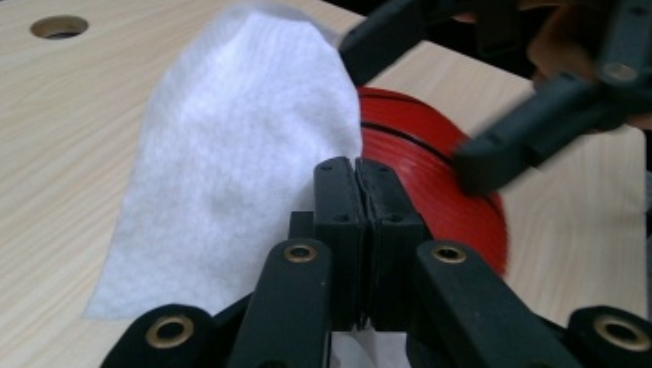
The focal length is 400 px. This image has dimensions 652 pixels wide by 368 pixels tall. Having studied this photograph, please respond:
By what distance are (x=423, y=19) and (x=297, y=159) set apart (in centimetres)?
9.8

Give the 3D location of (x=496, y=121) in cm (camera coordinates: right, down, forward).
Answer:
(4.9, -1.8, 11.3)

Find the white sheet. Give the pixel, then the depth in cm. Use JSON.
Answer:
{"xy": [234, 137], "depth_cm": 12.1}

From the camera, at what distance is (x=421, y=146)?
0.438ft

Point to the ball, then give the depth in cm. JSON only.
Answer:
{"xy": [428, 177], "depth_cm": 12.6}

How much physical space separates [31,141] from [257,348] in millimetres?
296

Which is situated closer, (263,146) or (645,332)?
(645,332)

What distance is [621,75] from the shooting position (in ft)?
0.356

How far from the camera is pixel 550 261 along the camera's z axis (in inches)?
10.18

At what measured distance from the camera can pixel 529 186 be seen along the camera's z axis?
0.998 feet

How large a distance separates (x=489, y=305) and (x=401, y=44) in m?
0.137

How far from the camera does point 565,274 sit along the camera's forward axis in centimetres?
25.3

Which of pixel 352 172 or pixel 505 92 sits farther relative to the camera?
pixel 505 92

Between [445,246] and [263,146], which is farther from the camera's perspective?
[263,146]

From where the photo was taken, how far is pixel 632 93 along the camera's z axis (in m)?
0.107

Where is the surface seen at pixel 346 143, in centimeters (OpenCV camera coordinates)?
(0.6, -1.2, 11.8)

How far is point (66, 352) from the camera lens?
0.599 feet

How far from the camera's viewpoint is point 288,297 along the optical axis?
6.0 centimetres

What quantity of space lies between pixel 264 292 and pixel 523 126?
0.284ft
